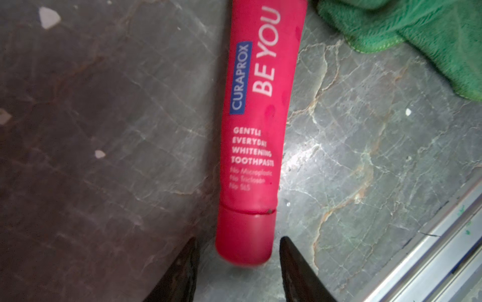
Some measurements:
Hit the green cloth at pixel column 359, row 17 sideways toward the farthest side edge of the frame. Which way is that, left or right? left
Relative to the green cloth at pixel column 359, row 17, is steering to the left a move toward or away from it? away from
